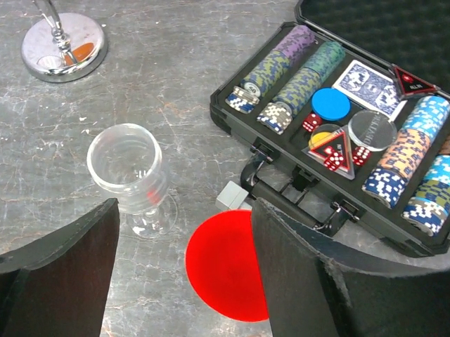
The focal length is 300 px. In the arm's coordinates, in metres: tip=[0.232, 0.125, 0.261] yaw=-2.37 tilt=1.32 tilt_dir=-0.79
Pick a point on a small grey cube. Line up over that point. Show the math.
Small grey cube: pixel (232, 195)
Spot straight below the gripper: (189, 240)
Error right in the picture ≈ 0.051 m
Error up in the picture ≈ 0.083 m
Picture right, in the arm's axes = (cos(yaw), sin(yaw)) = (cos(-2.37), sin(-2.37)) = (-0.717, -0.697)
Picture up, in the arm's axes = (-sin(yaw), cos(yaw)) = (0.697, -0.717)
Move = error right · picture right + error up · picture up = 0.051 · (-0.717, -0.697) + 0.083 · (0.697, -0.717) = (0.021, -0.095) m
New position = tip + move = (0.232, 0.125) + (0.021, -0.095) = (0.253, 0.030) m
Distance to move = √(0.021² + (-0.095)²) = 0.097 m
Lined up already (within 0.02 m)? 0.097 ≥ 0.02, so no
